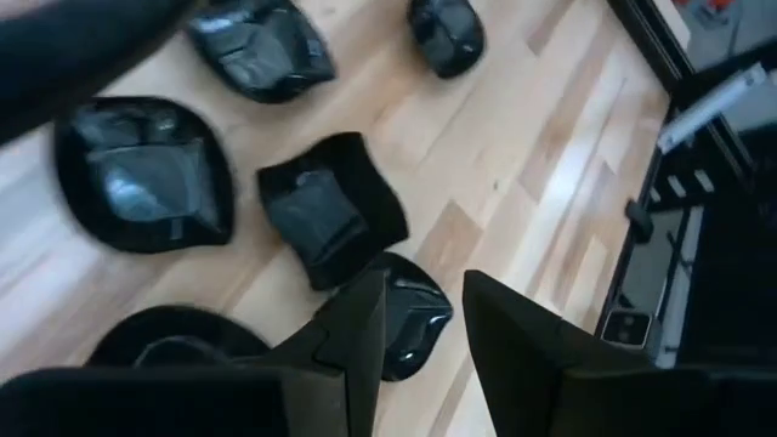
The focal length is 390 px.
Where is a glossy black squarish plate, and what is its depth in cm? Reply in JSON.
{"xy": [330, 202], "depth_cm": 28.5}
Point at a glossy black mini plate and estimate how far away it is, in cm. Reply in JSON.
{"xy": [257, 40], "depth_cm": 26.4}
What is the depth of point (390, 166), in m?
0.32
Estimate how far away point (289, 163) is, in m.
0.27
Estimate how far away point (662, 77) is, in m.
0.59
